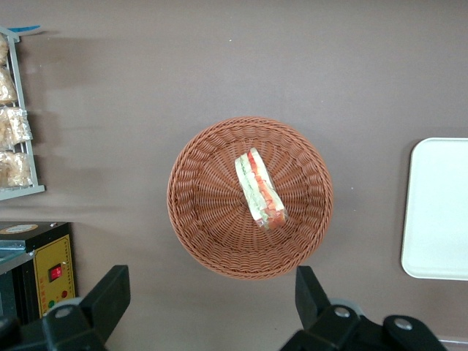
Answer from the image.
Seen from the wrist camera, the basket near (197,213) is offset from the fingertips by 6.0 centimeters left.
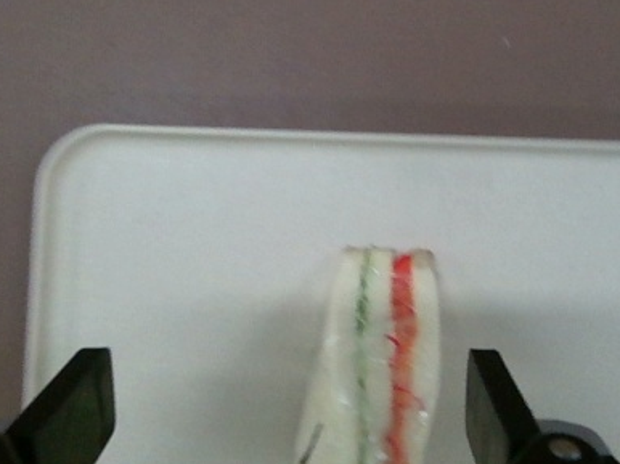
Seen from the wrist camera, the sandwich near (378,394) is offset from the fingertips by 2.9 centimeters right.
